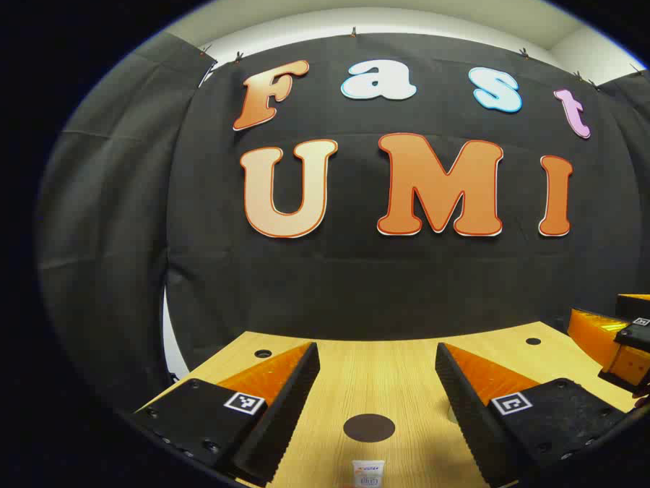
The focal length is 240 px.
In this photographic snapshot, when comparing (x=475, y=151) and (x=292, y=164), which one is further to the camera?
(x=292, y=164)

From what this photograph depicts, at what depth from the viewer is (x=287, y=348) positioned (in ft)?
2.329

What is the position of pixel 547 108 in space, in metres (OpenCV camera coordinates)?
(0.892, -0.694, 0.448)

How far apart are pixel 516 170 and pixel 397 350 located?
2.622 feet

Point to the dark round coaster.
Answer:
[370, 426]

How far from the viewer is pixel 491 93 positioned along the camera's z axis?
20.46 inches

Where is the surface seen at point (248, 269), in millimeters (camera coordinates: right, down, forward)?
(-283, 102, 800)

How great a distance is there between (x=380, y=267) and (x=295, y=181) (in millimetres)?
415

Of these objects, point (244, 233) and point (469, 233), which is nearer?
point (469, 233)

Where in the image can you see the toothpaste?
(367, 476)

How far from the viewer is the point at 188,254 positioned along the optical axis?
777 millimetres

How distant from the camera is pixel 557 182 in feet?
1.557

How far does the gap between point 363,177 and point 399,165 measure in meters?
0.117

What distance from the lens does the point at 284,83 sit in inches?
28.65

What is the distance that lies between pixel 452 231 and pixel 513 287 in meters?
0.331

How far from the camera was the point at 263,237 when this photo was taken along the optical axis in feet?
2.549

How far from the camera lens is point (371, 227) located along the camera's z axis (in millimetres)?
677

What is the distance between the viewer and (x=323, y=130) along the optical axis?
0.687m
